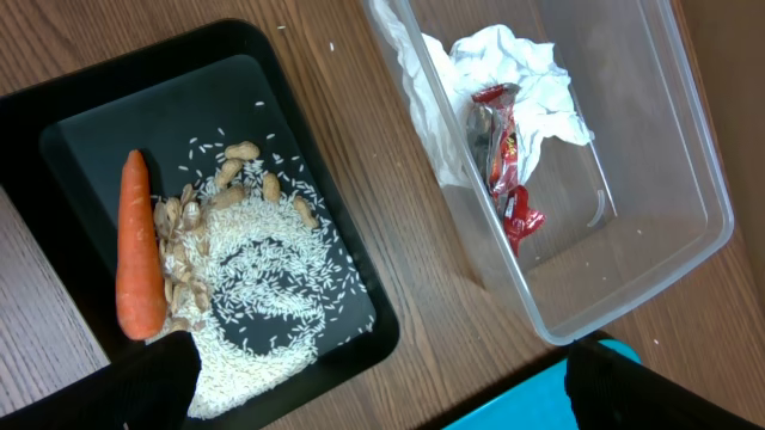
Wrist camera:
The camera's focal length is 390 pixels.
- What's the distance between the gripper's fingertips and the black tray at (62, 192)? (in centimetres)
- That's about 29.5 centimetres.
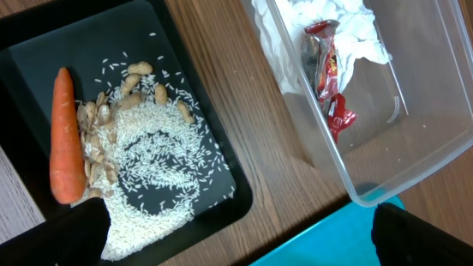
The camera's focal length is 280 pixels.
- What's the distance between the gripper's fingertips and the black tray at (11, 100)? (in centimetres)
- That's about 29.8 centimetres.
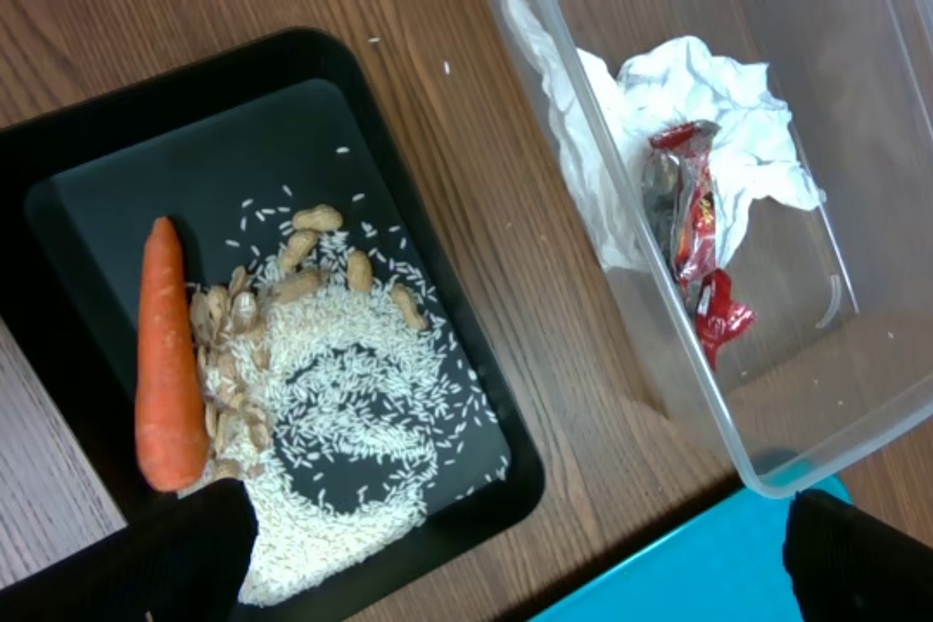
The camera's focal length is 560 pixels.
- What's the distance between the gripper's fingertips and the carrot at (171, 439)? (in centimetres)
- That's about 24.3 centimetres.
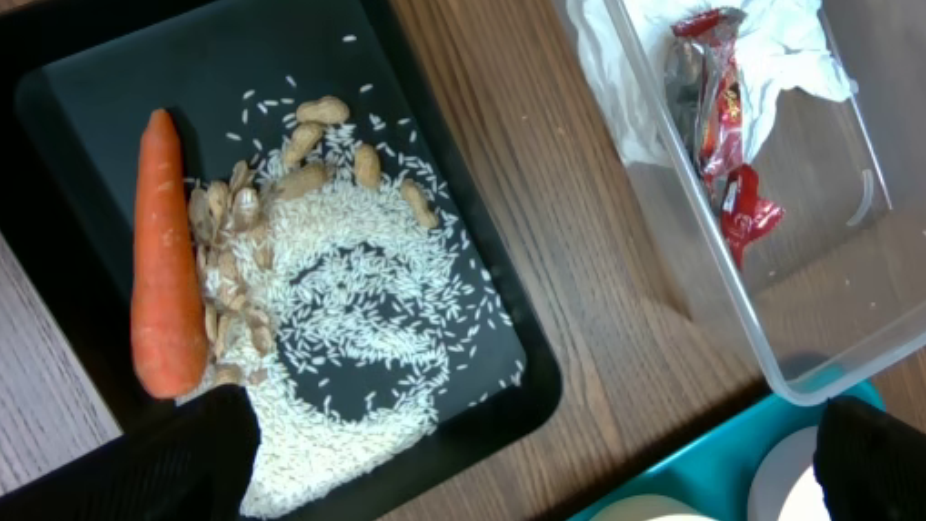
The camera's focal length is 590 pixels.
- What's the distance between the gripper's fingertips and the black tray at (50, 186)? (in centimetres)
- That's about 29.7 centimetres.
